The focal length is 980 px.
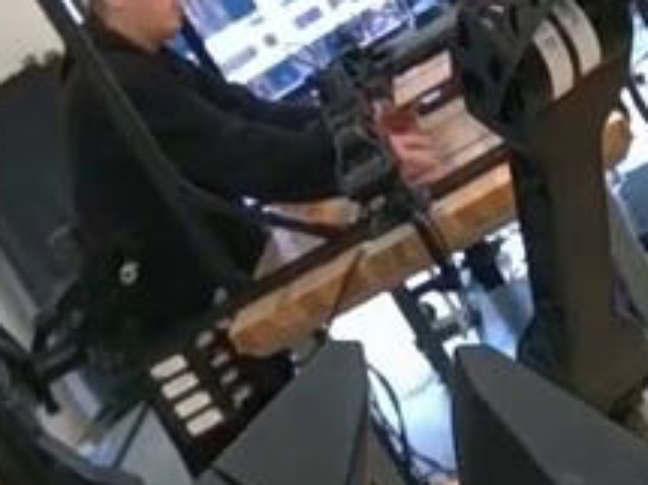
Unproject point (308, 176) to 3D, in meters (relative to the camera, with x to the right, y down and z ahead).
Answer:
(-0.027, -0.123, 1.808)

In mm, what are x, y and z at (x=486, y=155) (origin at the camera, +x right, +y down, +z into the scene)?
(280, -151, 1683)

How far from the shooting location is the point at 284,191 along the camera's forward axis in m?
1.818

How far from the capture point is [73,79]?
175.4cm

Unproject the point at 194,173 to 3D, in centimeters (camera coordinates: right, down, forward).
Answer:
(-23.5, -12.7, 178.4)

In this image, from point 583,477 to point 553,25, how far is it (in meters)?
0.362

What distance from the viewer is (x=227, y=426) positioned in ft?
6.102

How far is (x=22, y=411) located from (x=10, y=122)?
13.103 ft

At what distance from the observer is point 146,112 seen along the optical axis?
175.5 cm

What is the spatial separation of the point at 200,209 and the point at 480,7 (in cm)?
138.7

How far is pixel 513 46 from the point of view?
1.387 ft

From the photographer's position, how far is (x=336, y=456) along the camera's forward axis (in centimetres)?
7.7

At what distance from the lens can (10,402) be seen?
0.665 meters

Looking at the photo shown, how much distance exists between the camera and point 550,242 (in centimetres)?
54.4

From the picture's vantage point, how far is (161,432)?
6.298 feet
